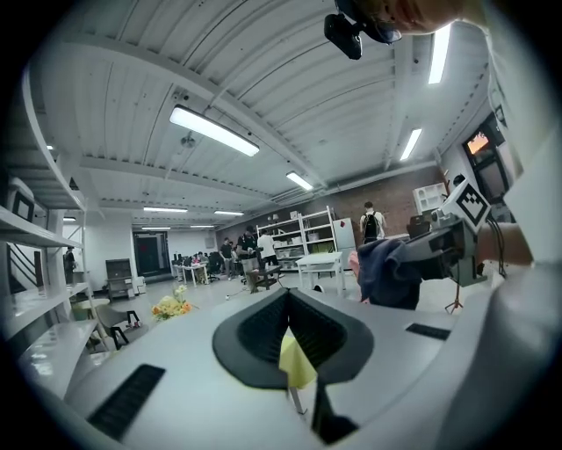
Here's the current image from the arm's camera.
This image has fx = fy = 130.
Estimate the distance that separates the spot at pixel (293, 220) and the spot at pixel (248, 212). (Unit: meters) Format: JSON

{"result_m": 2.34}

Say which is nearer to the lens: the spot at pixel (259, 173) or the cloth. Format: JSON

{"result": "cloth"}

